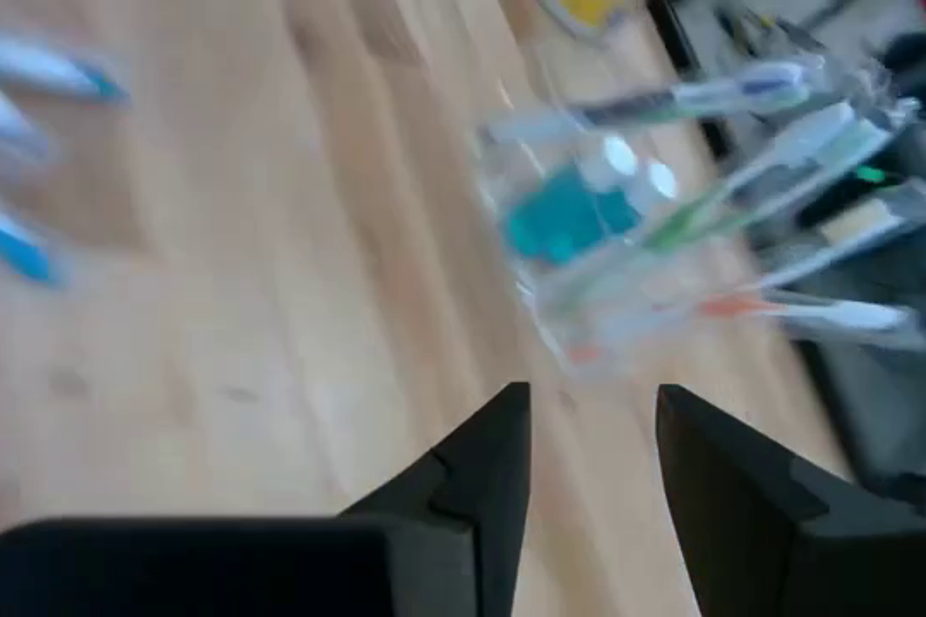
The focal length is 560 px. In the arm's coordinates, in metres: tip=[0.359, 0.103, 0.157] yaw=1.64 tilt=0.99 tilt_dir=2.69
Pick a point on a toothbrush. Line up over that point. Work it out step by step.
Toothbrush: at (33, 65)
Going straight down, the gripper lands at: (322, 497)
Offset right in the picture ~ -0.139 m
Offset up in the picture ~ 0.148 m
Picture right, in the arm's axes = (cos(yaw), sin(yaw)) = (cos(1.64), sin(1.64)) = (-0.069, 0.998)
Picture up, in the arm's axes = (-sin(yaw), cos(yaw)) = (-0.998, -0.069)
Move = offset right * picture right + offset up * picture up = -0.139 * (-0.069, 0.998) + 0.148 * (-0.998, -0.069) = (-0.138, -0.149) m
Target = tip + move = (0.359, 0.103) + (-0.138, -0.149) = (0.221, -0.046) m
Distance to move = sqrt((-0.138)**2 + (-0.149)**2) = 0.203 m
Lined up before the move (within 0.02 m)? 0.203 >= 0.02, so no
